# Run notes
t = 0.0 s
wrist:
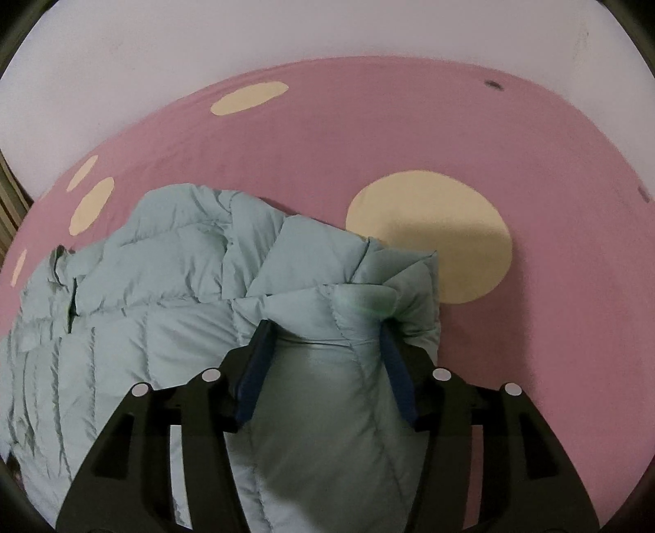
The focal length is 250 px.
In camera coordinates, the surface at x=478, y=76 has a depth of twenty-eight centimetres.
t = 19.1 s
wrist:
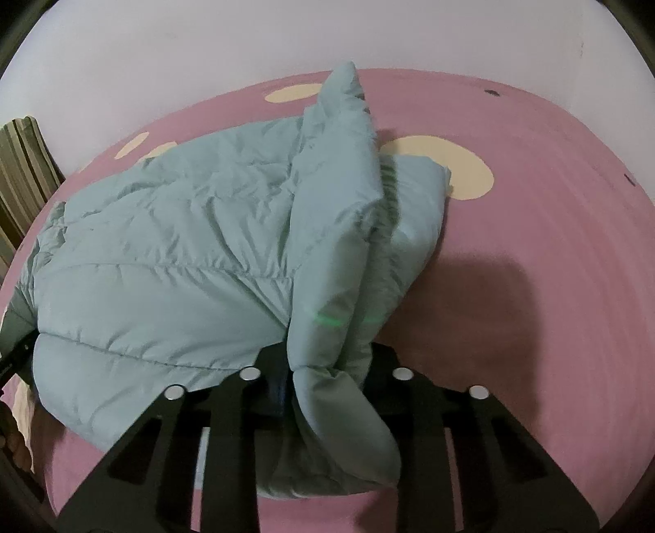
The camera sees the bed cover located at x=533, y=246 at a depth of fourteen centimetres.
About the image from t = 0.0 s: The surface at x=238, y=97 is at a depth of twenty-eight centimetres.
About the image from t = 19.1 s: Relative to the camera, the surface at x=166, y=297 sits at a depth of fourteen centimetres.
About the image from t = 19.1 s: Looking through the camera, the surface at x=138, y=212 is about eighteen centimetres away.
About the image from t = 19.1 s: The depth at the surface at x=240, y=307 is thirteen centimetres.
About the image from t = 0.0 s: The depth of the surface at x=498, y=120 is twenty centimetres.
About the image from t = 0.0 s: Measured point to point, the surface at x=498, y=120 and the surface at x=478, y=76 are nineteen centimetres apart.
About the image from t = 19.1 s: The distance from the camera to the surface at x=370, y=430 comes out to six centimetres.
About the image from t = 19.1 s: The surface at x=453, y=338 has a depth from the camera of twelve centimetres.
